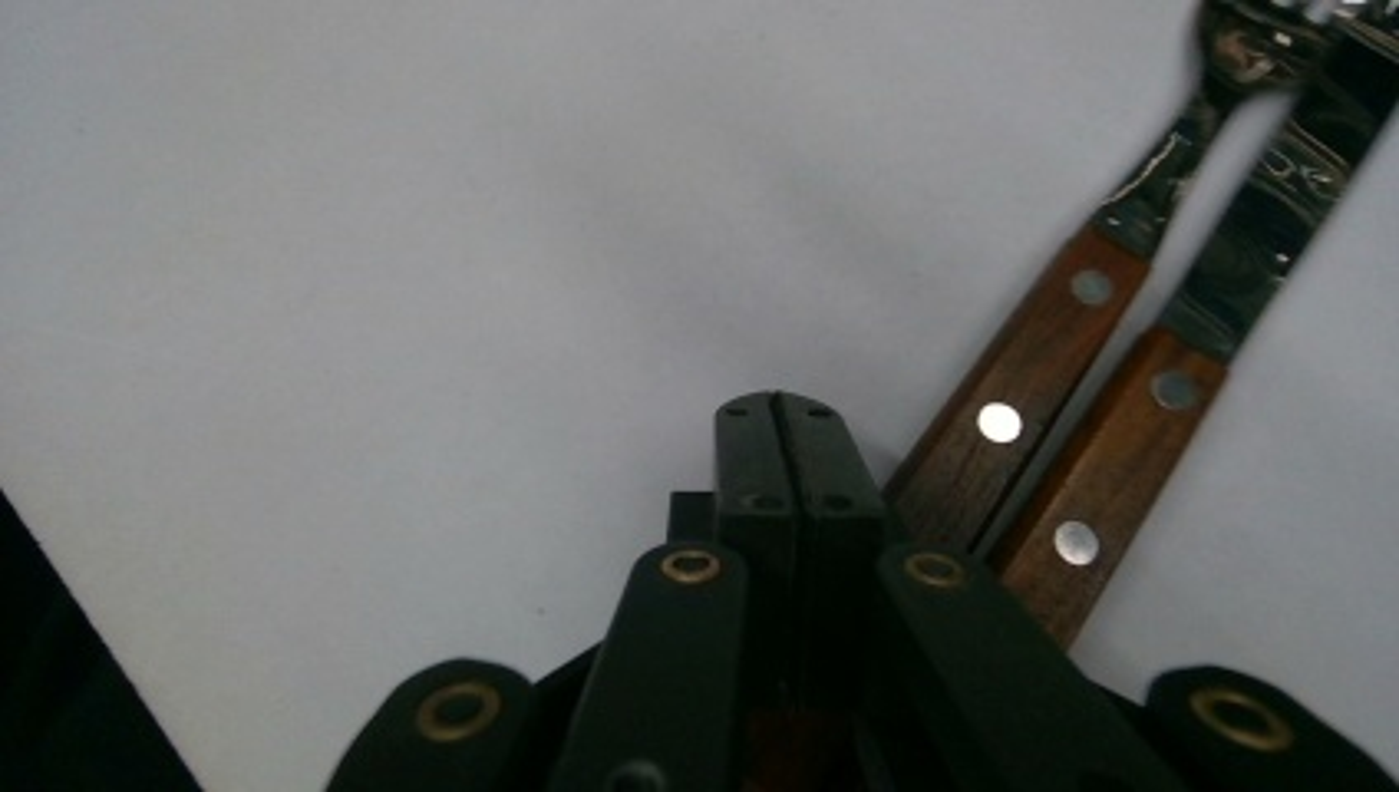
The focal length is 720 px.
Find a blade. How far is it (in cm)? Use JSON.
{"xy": [1295, 189], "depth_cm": 11.5}
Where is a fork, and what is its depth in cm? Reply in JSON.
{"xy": [1265, 37], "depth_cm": 12.5}
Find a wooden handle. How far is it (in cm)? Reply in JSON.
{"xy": [1057, 556], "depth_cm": 10.0}
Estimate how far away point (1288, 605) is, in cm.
10.1
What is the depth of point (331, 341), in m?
0.12
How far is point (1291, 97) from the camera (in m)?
0.12
